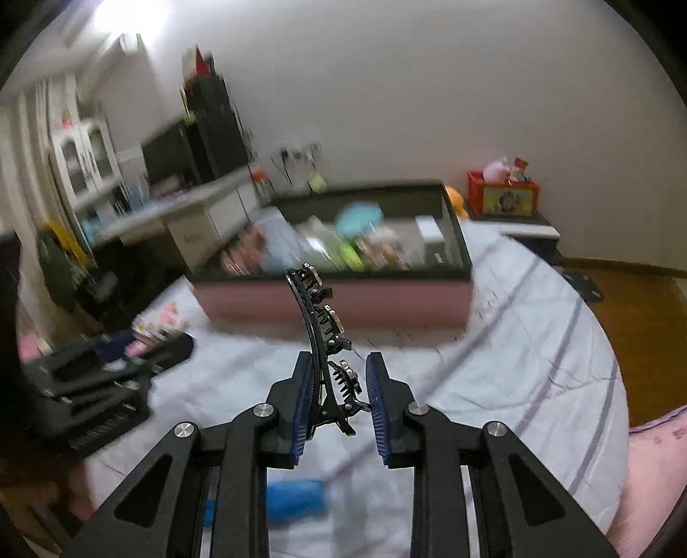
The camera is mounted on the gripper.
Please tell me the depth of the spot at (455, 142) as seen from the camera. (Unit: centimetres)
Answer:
The depth is 101.9 cm.
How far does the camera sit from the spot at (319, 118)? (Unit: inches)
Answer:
Roughly 43.1 in.
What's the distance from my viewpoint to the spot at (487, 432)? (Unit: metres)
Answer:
0.061 m from the camera.
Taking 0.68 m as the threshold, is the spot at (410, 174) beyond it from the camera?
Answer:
Yes
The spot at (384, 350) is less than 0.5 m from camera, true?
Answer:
Yes
